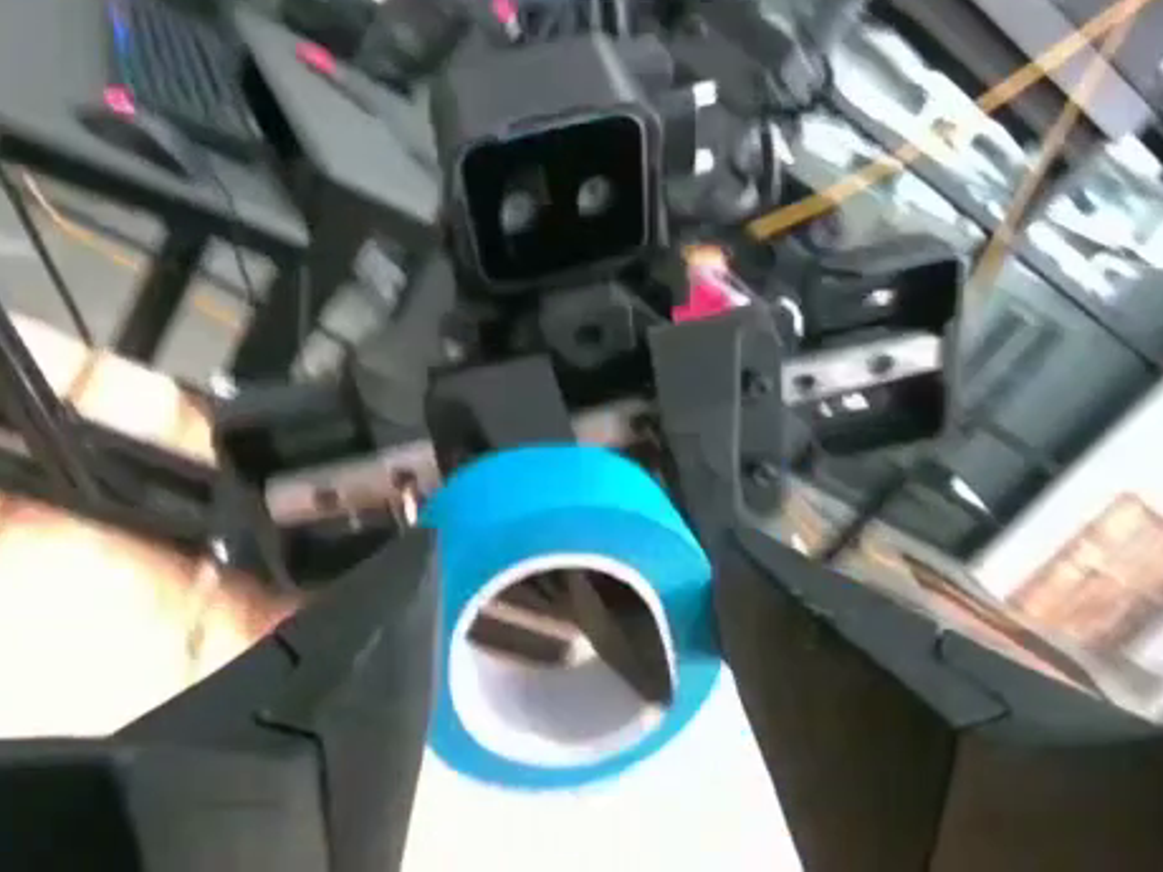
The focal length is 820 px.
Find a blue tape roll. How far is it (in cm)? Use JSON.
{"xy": [544, 501], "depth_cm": 12.3}
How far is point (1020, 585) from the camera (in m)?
4.874
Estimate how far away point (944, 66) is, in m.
3.158
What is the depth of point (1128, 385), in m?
4.478
